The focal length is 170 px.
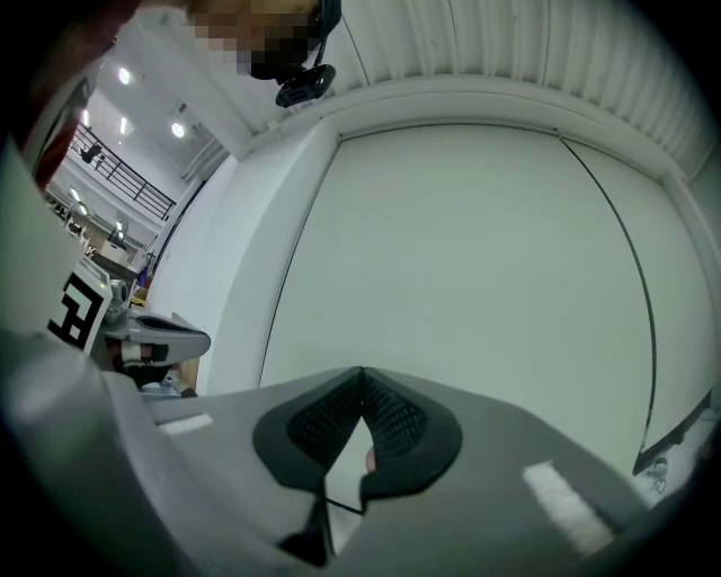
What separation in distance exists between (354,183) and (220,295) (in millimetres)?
840

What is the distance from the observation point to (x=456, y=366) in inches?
16.33

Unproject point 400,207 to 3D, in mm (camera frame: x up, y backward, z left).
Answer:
(332, -679, -160)

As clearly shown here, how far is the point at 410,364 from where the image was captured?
1.504ft

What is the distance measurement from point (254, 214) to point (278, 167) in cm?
42.3

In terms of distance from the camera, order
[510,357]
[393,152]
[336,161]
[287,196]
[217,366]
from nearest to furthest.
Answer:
[510,357] < [217,366] < [287,196] < [393,152] < [336,161]

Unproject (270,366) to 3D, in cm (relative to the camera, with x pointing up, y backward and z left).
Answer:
(-33.1, -60.6, 37.6)

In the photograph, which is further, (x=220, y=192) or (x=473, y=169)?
(x=220, y=192)

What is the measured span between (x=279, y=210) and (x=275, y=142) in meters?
1.215

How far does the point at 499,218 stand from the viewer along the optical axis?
520mm

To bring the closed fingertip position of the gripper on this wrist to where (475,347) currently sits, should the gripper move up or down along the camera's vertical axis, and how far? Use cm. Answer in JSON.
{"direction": "down", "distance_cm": 12.2}

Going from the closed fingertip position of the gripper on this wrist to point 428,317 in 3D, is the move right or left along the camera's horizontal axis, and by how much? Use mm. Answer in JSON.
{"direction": "right", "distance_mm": 206}

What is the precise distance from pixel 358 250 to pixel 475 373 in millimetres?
575

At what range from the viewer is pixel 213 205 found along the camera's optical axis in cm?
112.5

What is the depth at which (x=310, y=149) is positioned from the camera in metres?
0.851

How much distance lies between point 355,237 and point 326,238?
0.486 feet

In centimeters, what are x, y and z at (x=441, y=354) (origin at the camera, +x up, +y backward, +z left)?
(-19.6, -44.1, -22.2)

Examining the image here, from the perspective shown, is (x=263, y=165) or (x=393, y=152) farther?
(x=263, y=165)

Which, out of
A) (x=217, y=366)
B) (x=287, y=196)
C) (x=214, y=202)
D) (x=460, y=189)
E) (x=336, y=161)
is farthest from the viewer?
(x=214, y=202)

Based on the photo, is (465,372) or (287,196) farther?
(287,196)

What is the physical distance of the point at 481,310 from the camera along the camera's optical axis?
1.459 ft

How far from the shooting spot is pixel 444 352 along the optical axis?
44.0 centimetres

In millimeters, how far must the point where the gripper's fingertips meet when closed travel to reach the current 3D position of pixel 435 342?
429

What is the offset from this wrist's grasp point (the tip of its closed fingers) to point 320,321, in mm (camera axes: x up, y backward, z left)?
(-79, -499, 149)

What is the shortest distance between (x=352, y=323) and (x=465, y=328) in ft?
1.170

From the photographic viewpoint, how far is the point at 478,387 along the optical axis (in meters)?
0.374

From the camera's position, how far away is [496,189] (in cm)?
56.4
